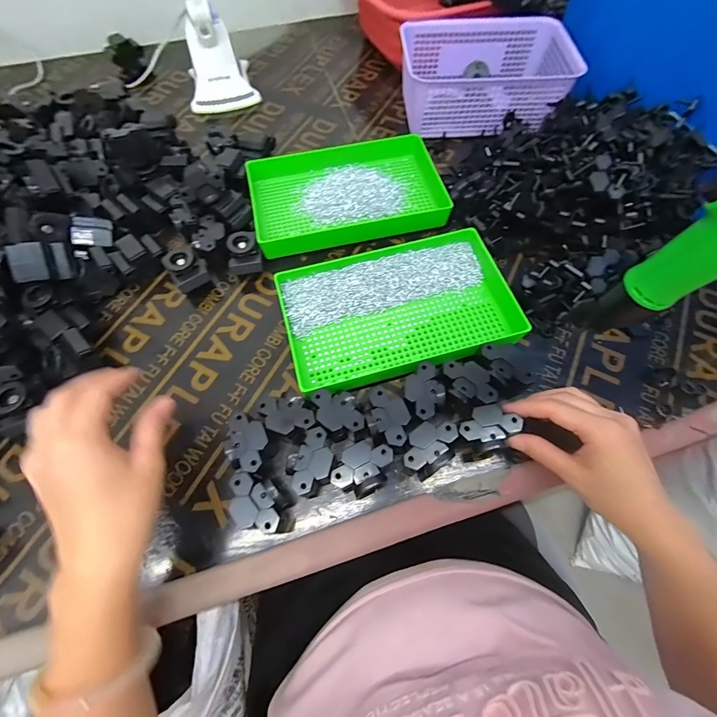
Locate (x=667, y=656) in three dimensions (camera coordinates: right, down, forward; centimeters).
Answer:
(26.3, 25.3, 29.8)

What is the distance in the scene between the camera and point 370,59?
0.64m

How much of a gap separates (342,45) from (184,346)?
666mm

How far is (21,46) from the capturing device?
2.014 ft

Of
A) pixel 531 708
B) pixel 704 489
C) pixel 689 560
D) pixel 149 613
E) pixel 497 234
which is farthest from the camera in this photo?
pixel 704 489

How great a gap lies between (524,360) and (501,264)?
0.527 feet

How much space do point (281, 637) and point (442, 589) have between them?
0.620 ft

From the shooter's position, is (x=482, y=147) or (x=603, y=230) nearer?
(x=603, y=230)

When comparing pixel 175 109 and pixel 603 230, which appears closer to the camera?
pixel 603 230

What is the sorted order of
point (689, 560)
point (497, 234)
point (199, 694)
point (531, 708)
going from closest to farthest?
1. point (531, 708)
2. point (689, 560)
3. point (199, 694)
4. point (497, 234)

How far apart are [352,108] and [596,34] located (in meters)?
0.36

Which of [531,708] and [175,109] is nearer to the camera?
[531,708]

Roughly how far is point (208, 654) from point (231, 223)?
0.48 meters

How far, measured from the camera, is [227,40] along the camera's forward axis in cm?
54.6

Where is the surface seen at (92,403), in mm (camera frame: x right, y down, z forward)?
(-184, 31, 242)

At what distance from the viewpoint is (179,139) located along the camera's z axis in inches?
21.89

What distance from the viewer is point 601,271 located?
388mm

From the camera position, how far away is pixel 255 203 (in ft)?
1.46

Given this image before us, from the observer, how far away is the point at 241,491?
0.975 ft

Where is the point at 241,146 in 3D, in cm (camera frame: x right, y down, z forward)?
(-16.5, -29.8, 49.4)

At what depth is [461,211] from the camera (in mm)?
469

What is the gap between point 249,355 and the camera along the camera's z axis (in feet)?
1.30

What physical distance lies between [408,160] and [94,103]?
0.46 meters
